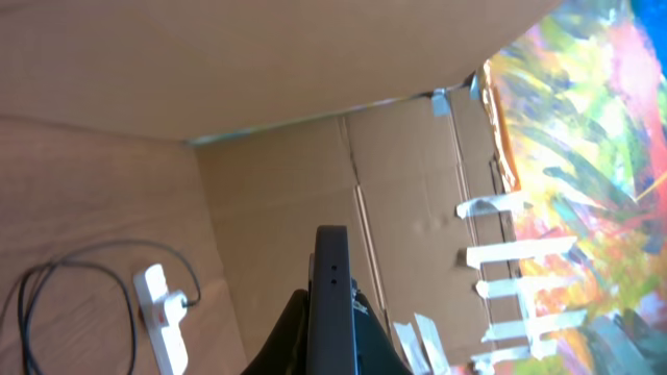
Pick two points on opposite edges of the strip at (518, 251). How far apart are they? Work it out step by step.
Real size ≈ 30.6 cm
Opposite edges: (467, 258), (572, 245)
Size in pixels = √((572 - 467)² + (258 - 245)²) = 106 px
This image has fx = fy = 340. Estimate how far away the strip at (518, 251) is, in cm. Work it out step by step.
Depth = focal length · real size / size in pixels = 340 · 30.6 / 106 = 98.2 cm
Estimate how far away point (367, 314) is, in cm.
7.7
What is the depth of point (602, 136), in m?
0.949
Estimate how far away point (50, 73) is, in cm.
33.7
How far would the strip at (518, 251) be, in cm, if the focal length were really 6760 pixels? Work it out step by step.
Depth = focal length · real size / size in pixels = 6760 · 30.6 / 106 = 1951.5 cm
